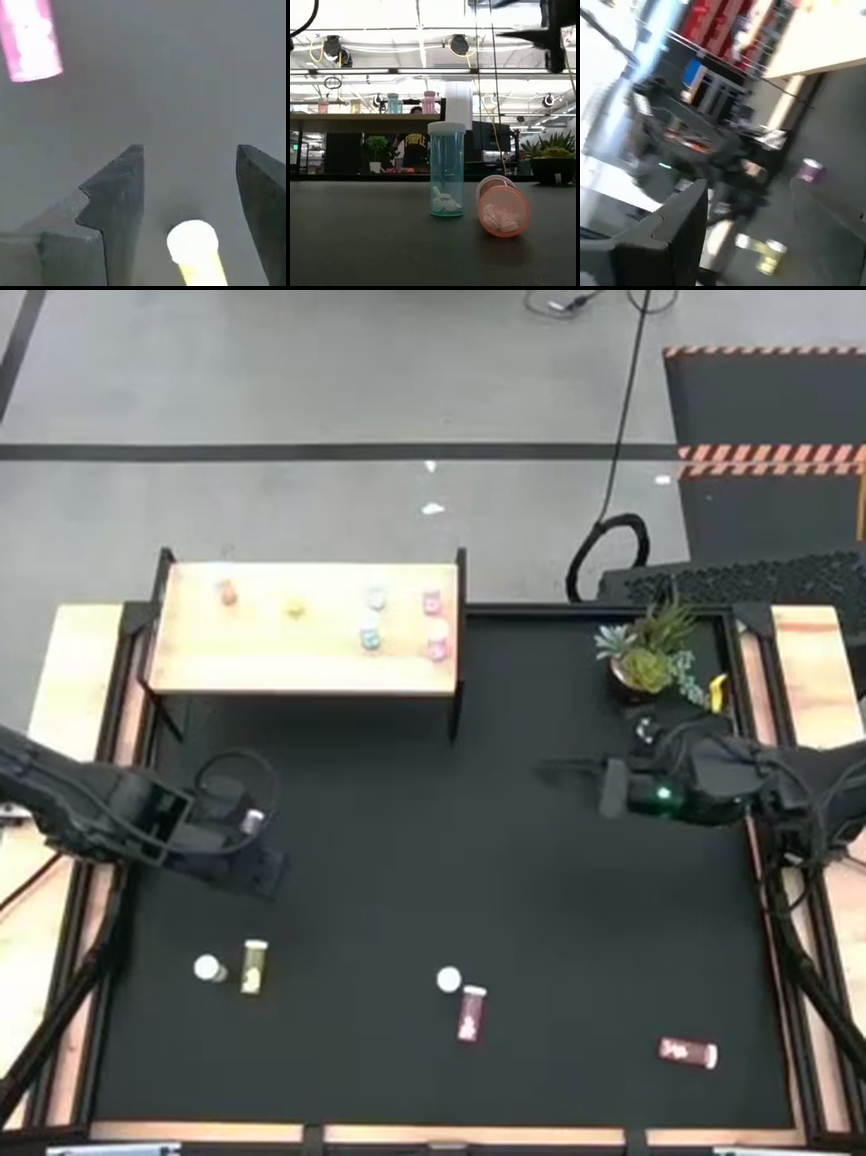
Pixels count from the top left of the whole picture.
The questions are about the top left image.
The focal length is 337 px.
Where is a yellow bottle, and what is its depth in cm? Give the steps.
Position in the image: (192, 253)
Opposite edges: (172, 260), (218, 250)
Size in the image = √((218 - 172)² + (260 - 250)²) = 47 px
Physical size ≈ 2.8 cm
Distance from the camera = focal length · physical size / size in the image = 337 · 2.8 / 47 = 20.1 cm
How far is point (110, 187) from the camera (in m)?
0.075
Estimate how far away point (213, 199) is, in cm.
20.7
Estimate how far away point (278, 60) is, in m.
0.201
